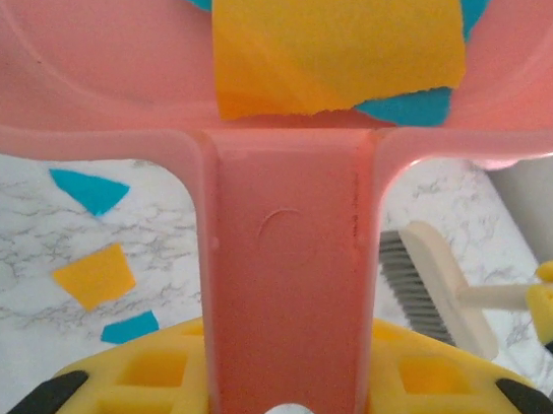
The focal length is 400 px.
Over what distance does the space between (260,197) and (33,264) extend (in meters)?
0.35

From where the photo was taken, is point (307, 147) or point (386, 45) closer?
point (307, 147)

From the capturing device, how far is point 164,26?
0.09 m

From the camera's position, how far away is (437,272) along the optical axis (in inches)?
13.91

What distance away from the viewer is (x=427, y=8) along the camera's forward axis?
80 millimetres

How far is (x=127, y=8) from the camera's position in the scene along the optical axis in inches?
3.40

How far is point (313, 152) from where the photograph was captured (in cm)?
5.7

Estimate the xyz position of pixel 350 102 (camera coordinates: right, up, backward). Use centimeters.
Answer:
(1.6, 2.3, -8.7)

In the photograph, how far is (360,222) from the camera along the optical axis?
2.30 inches

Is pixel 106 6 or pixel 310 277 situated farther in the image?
pixel 106 6

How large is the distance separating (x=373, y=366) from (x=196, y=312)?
341 mm

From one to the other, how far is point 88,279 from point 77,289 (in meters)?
0.01

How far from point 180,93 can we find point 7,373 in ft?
1.07

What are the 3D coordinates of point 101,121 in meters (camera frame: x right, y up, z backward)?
(-0.036, 0.018, -0.083)

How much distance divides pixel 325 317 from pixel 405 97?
0.05 m

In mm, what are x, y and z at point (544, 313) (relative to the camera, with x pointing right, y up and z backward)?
(185, -73, -266)

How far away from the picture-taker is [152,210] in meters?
0.40

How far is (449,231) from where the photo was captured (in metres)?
0.60

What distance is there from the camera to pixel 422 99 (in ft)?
0.28
